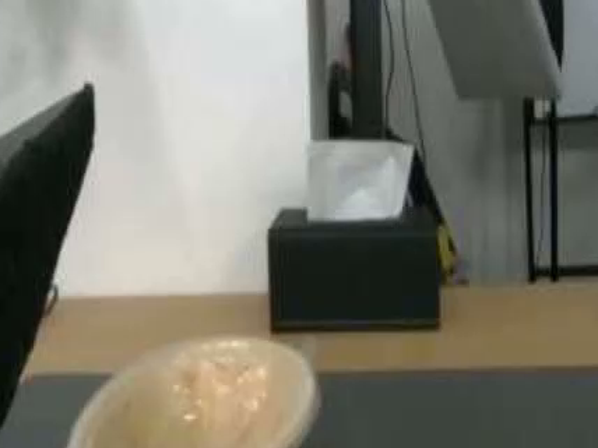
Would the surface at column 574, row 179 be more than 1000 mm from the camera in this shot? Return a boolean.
True

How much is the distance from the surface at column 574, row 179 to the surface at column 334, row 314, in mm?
They're about 2371 mm apart.

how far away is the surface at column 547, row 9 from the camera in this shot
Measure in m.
Its depth is about 1.893 m.

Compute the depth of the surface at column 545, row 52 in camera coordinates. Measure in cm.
180.1 cm from the camera.

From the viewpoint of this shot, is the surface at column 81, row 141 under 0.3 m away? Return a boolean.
True

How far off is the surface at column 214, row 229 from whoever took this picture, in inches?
37.6 in from the camera.

